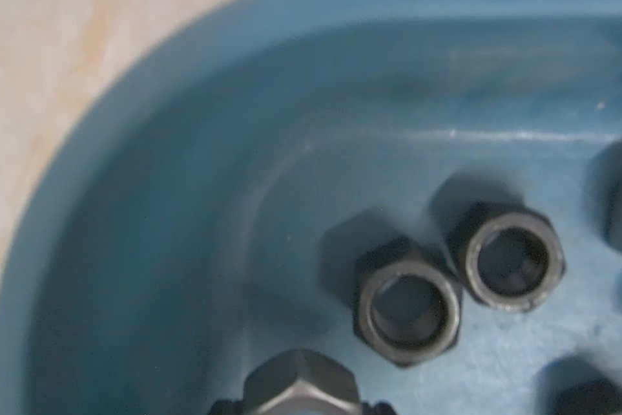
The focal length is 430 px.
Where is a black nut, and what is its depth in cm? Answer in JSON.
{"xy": [409, 298], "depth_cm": 10.2}
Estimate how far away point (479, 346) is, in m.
0.106
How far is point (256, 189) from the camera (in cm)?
10.3
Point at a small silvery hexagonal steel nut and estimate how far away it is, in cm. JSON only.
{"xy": [301, 395], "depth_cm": 8.3}
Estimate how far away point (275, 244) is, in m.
0.107
